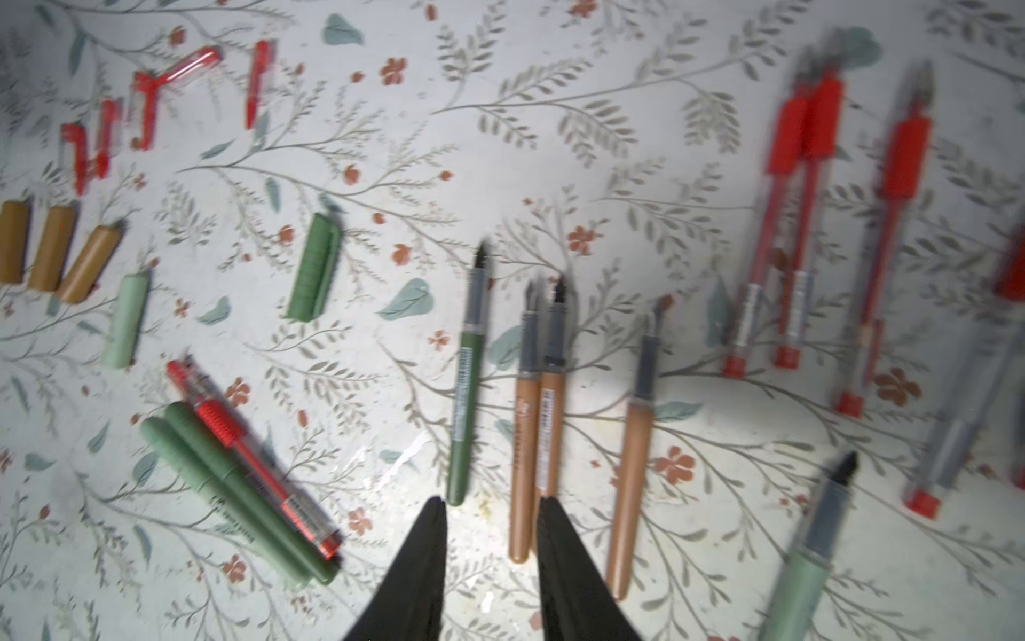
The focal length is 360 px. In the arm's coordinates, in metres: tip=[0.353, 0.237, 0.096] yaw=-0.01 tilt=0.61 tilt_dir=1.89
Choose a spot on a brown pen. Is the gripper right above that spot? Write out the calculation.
Brown pen: at (525, 448)
Going straight down, the gripper lands at: (533, 451)
Offset right in the image: about -0.003 m
Offset up in the image: about 0.001 m
Image right, in the arm's axes = (cos(yaw), sin(yaw)) = (cos(-0.01), sin(-0.01)) = (1.000, -0.010)
Image up, in the arm's axes = (-sin(yaw), cos(yaw)) = (0.010, 1.000)
Move = offset right * image right + offset up * image up = -0.003 * (1.000, -0.010) + 0.001 * (0.010, 1.000) = (-0.003, 0.001) m
Target = tip + move = (0.353, 0.237) + (-0.003, 0.001) = (0.350, 0.238) m
Distance to move = sqrt((-0.003)^2 + 0.001^2) = 0.003 m
Lined up (within 0.02 m)? 0.003 < 0.02, so yes
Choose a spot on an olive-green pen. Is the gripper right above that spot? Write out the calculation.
Olive-green pen: at (158, 432)
Going straight down, the gripper lands at: (533, 451)
Offset right in the image: about -0.225 m
Offset up in the image: about -0.004 m
Image right, in the arm's axes = (cos(yaw), sin(yaw)) = (cos(-0.01), sin(-0.01)) = (1.000, -0.010)
Image up, in the arm's axes = (-sin(yaw), cos(yaw)) = (0.010, 1.000)
Move = offset right * image right + offset up * image up = -0.225 * (1.000, -0.010) + (-0.004) * (0.010, 1.000) = (-0.225, -0.002) m
Target = tip + move = (0.353, 0.237) + (-0.225, -0.002) = (0.128, 0.235) m
Distance to move = sqrt((-0.225)^2 + (-0.002)^2) = 0.225 m
Lined up (within 0.02 m)? 0.225 >= 0.02, so no
